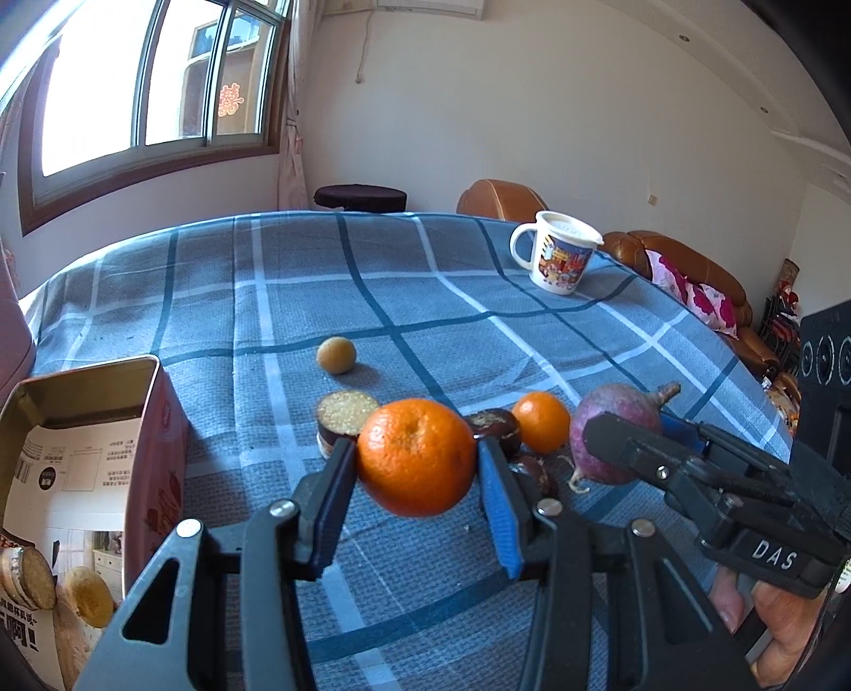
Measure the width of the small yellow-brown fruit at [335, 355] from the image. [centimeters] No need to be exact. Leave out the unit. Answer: 3
